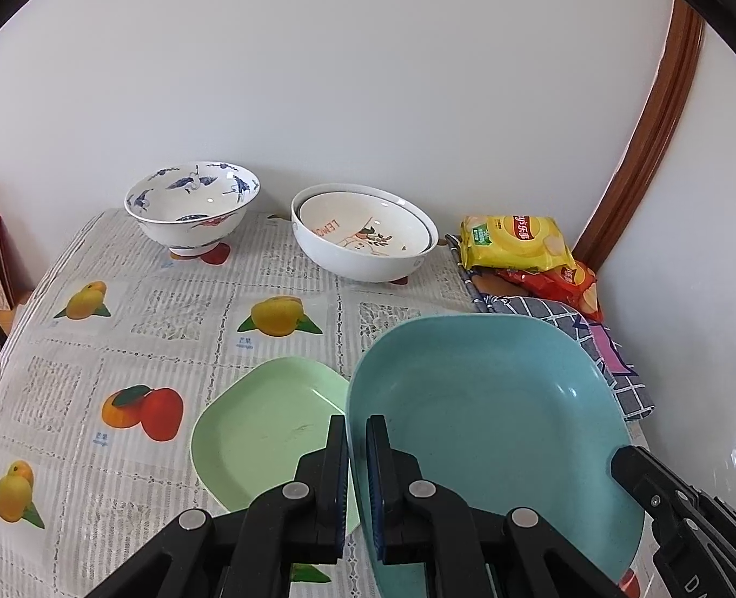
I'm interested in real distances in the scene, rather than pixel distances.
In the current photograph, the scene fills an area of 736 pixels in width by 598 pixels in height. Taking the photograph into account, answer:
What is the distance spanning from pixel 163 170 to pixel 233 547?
49.2cm

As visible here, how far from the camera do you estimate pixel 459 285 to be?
19.04 inches

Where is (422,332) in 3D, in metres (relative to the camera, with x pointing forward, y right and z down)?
(0.155, 0.025, 0.016)

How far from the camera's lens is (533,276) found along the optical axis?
1.615ft

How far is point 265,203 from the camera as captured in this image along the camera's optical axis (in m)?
0.510

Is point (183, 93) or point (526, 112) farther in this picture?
point (526, 112)

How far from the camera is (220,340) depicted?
0.308m

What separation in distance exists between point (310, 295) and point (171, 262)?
7.58 inches

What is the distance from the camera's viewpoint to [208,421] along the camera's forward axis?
22.0 cm

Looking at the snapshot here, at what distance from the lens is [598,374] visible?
143mm

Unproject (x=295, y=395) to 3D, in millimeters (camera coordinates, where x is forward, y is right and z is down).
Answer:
(273, -62, 82)

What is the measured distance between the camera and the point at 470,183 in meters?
0.543

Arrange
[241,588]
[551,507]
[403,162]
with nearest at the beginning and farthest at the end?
[241,588]
[551,507]
[403,162]

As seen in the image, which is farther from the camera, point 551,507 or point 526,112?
point 526,112

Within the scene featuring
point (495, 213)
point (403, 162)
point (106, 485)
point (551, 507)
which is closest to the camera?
point (551, 507)

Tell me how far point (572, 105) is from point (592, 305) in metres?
0.362

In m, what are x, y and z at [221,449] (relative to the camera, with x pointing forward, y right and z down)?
(0.223, -0.115, 0.115)

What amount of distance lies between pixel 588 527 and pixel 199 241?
1.425ft

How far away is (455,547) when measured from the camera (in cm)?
5.2

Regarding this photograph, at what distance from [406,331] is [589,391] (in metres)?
0.107

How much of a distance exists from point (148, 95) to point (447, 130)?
18.34 inches

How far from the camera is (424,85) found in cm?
42.4

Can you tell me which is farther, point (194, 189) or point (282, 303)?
point (194, 189)
